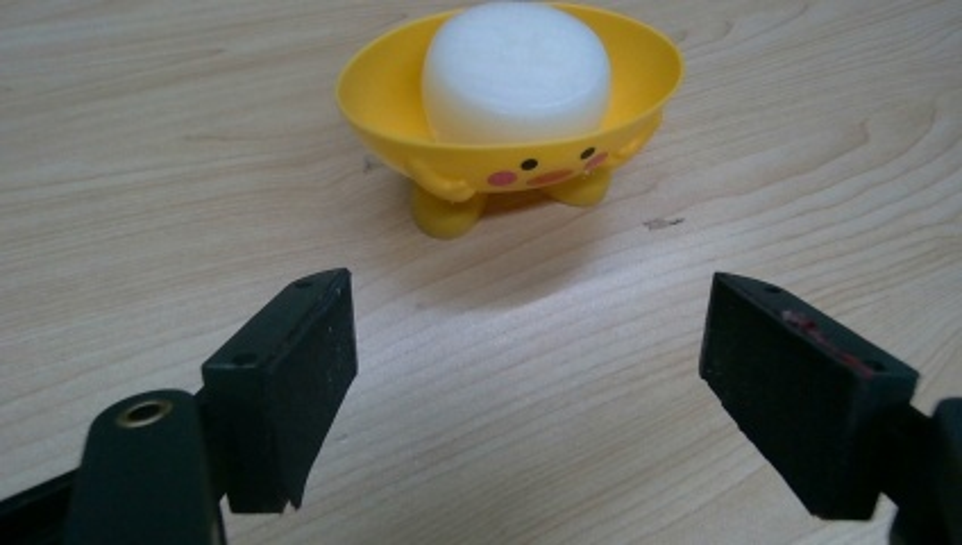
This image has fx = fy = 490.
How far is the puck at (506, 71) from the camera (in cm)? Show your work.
Actual size ≈ 6.2 cm
Opposite edges: (425, 71), (609, 71)
Size in the image = 609 - 425 = 184 px
Distance from the camera = focal length · actual size / size in the image = 490 · 6.2 / 184 = 16.5 cm
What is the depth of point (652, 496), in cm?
15.8
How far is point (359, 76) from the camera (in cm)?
17.4
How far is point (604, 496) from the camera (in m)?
0.156
